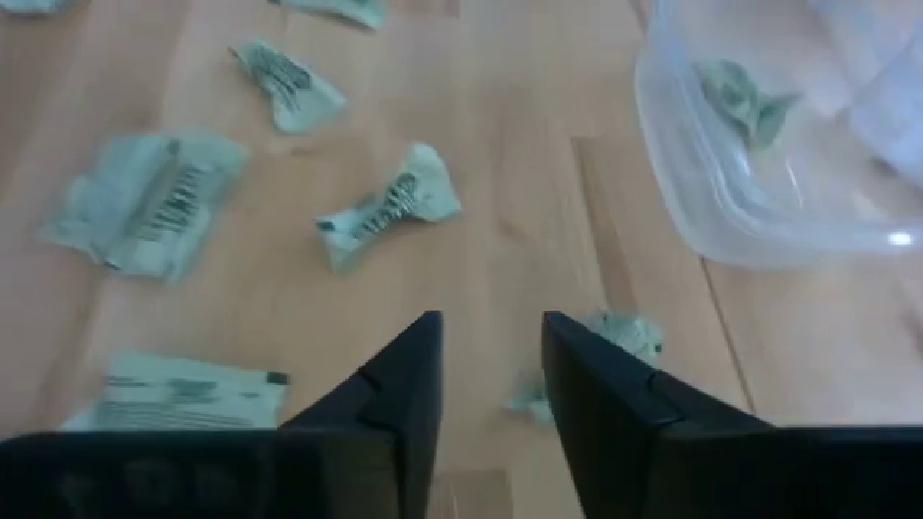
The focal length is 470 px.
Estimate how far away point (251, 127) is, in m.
0.20
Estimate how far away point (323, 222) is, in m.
0.16
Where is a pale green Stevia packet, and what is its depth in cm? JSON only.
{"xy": [142, 203], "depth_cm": 17.1}
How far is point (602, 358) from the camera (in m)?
0.08
